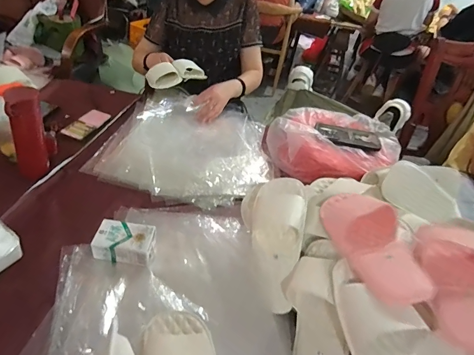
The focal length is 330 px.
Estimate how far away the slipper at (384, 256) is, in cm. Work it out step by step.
Edges: (346, 194), (405, 306)
Physical size across the view: about 20.7 cm
Apparent size = sqrt((405 - 346)^2 + (306 - 194)^2) = 127 px
Distance = focal length * physical size / apparent size = 330 * 20.7 / 127 = 53.8 cm
